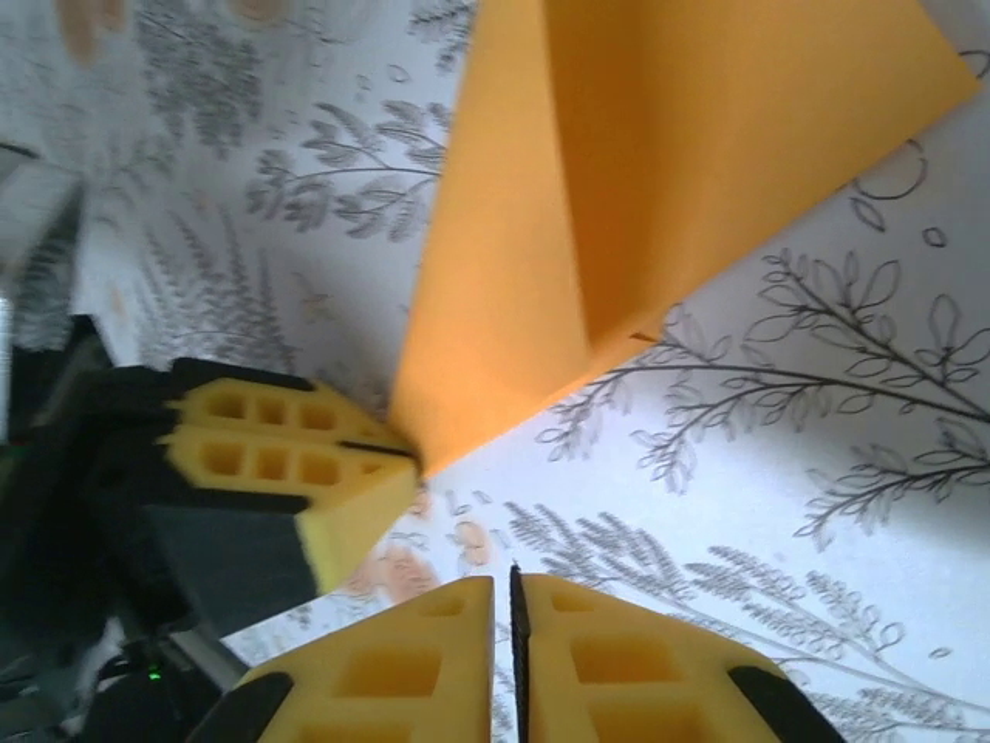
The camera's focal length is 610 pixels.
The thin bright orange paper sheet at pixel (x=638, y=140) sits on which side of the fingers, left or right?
right
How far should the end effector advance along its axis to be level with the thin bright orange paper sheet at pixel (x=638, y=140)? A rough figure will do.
approx. 4 centimeters
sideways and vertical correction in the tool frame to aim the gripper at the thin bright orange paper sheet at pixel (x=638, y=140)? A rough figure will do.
2 centimeters right, 6 centimeters up
